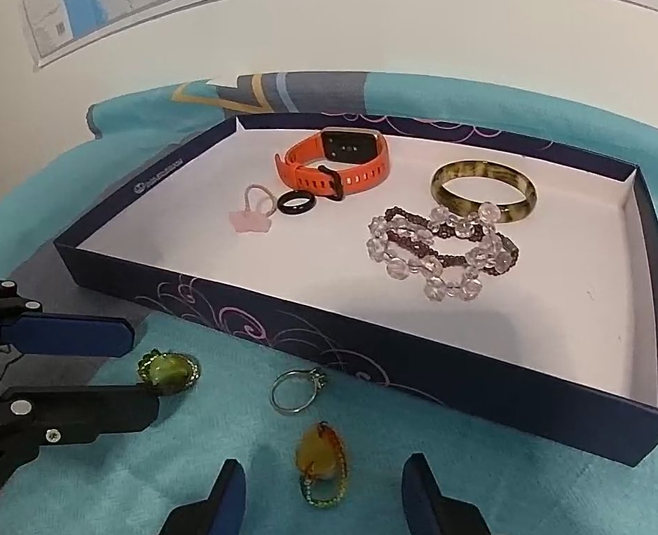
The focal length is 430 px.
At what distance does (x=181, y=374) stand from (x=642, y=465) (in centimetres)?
17.3

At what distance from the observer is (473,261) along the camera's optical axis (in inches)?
7.33

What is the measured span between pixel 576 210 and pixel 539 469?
6.64 inches

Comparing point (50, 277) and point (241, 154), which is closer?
point (50, 277)

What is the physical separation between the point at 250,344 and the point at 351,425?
0.189ft

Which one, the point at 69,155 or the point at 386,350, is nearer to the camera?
the point at 386,350

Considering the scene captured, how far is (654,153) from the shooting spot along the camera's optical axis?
24.1 centimetres

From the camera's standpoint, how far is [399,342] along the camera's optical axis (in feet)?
0.413

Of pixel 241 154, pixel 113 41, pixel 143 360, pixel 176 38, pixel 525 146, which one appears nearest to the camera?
pixel 143 360

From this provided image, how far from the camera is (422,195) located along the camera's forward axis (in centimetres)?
24.5

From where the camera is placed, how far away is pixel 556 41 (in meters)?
0.259

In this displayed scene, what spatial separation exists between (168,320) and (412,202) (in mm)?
145

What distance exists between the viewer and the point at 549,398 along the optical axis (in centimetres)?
10.8

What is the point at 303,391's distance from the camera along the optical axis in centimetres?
14.9

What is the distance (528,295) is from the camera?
0.568ft

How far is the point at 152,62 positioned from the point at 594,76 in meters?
0.475

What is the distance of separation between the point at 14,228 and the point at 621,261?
472 mm

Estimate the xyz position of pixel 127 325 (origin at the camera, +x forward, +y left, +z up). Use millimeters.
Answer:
(170, 87, -22)

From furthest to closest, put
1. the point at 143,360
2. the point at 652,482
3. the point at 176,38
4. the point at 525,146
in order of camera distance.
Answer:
1. the point at 176,38
2. the point at 525,146
3. the point at 143,360
4. the point at 652,482

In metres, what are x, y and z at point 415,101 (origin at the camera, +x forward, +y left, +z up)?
(0.328, -0.069, 0.138)

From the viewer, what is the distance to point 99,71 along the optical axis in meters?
0.523

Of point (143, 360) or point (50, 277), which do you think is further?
point (50, 277)

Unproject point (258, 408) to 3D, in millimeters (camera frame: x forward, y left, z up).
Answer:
(146, 25, -50)
